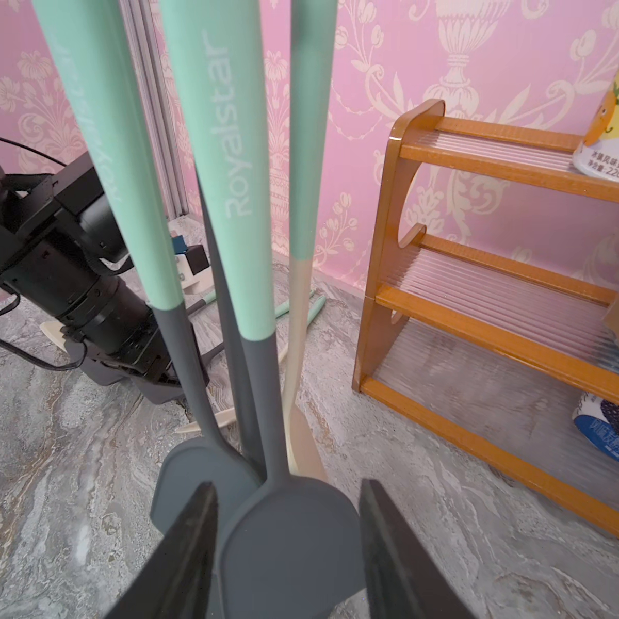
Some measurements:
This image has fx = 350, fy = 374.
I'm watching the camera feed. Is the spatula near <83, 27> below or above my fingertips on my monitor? above
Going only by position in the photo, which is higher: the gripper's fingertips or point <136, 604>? the gripper's fingertips
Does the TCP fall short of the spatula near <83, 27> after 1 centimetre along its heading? yes
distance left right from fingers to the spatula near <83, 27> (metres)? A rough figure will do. 0.04 metres left
